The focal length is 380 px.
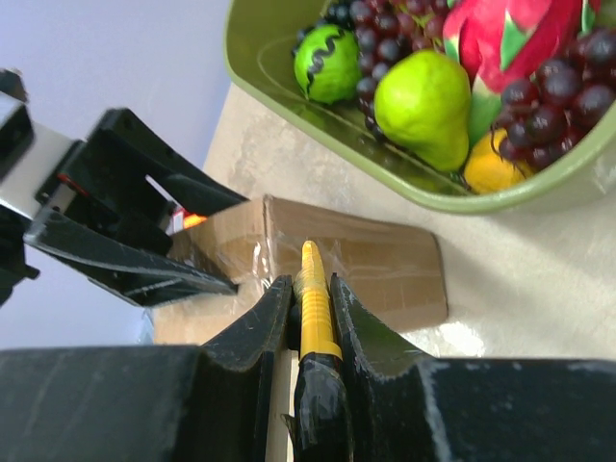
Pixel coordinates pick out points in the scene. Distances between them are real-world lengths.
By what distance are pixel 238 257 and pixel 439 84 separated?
7.12 inches

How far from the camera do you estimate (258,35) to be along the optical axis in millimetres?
411

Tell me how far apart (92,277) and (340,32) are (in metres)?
0.319

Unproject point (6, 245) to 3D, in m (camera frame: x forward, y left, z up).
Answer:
(0.293, 0.243, -0.007)

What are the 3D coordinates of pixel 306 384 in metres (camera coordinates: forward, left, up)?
(0.082, 0.002, -0.032)

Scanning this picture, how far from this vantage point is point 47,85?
0.566m

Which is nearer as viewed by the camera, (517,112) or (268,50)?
(517,112)

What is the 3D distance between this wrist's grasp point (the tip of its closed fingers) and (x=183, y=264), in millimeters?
131

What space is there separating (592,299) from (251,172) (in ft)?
1.619

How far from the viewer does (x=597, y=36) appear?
0.668 ft

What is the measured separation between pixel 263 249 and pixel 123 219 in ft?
0.373

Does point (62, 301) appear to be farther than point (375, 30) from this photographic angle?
Yes

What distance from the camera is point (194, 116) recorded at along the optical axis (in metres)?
0.715

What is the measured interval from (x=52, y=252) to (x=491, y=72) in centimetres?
31.0

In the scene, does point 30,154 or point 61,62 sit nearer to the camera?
point 30,154

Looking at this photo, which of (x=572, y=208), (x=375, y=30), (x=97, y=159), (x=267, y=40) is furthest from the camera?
(x=267, y=40)

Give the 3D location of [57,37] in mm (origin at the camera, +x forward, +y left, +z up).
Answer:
(548, 379, 293)

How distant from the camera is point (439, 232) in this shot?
385 millimetres

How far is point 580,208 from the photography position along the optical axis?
300 millimetres

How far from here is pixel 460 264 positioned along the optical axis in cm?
36.6

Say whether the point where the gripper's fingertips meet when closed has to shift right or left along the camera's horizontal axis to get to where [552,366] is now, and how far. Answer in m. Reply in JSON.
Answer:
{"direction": "right", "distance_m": 0.023}

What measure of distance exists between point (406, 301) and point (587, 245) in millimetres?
148

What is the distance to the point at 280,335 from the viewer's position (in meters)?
0.090

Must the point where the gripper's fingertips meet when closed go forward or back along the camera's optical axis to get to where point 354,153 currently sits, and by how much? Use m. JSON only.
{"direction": "forward", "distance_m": 0.104}

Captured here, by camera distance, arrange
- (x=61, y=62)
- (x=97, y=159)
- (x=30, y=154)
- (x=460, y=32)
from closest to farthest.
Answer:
(x=30, y=154)
(x=97, y=159)
(x=460, y=32)
(x=61, y=62)

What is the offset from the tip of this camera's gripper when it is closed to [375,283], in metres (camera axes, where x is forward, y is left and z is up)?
(0.152, -0.049, -0.019)

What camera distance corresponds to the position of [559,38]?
0.248m
